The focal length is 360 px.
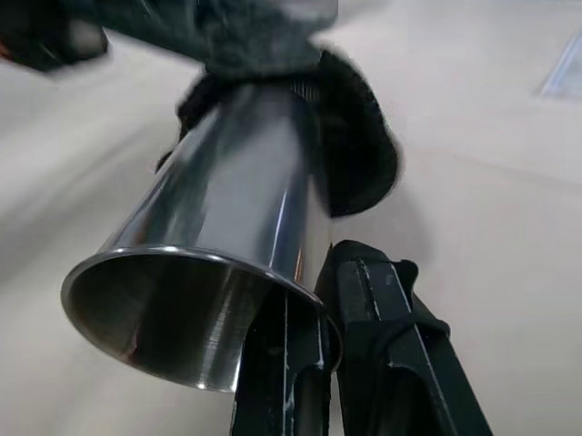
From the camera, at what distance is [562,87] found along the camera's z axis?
10.82 inches

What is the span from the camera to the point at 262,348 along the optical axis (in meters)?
0.061

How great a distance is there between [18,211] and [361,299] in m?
0.256

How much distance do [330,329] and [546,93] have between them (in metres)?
0.304

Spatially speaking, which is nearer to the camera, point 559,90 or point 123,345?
point 123,345

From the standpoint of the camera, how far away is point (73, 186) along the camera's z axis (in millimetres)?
249

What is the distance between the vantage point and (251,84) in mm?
122

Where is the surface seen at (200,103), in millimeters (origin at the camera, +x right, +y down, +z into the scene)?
(-30, -40, 125)

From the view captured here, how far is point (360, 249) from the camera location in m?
0.082

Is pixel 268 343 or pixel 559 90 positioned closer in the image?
pixel 268 343

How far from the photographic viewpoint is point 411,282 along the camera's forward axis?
0.229ft

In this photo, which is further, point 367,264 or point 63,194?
point 63,194

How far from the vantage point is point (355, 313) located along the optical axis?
0.065 meters

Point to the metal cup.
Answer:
(228, 246)

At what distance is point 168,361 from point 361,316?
4.8 centimetres

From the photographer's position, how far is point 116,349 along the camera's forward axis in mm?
75

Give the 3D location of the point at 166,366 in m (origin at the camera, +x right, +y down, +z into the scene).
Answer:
(-0.028, 0.035, 0.083)
